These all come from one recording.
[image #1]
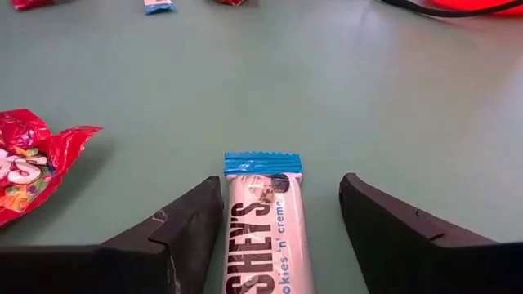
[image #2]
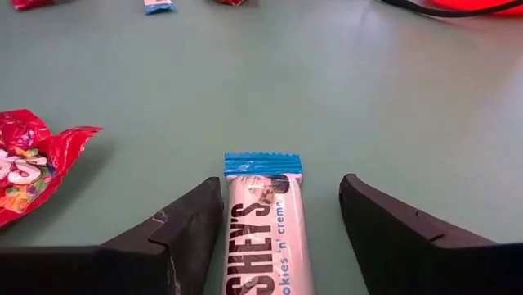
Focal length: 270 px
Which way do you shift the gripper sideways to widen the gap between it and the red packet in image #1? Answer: right
